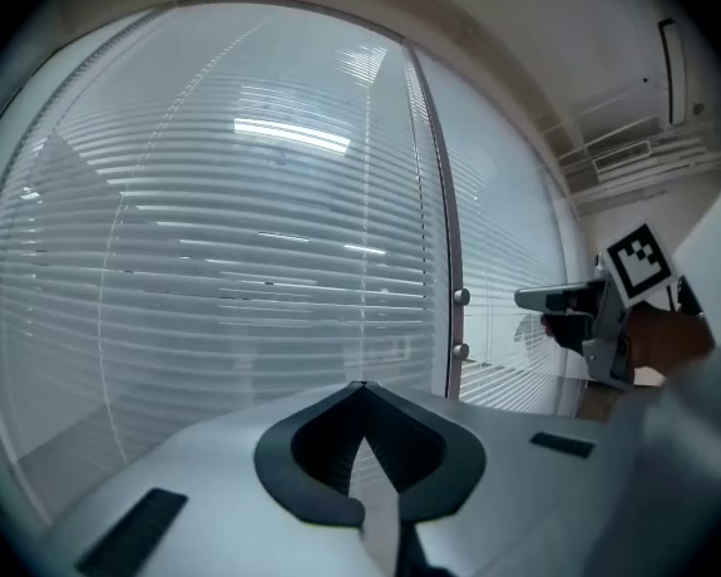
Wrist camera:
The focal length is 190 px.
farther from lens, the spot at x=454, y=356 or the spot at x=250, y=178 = the spot at x=454, y=356
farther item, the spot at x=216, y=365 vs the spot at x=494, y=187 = the spot at x=494, y=187
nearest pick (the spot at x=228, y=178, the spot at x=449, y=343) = the spot at x=228, y=178
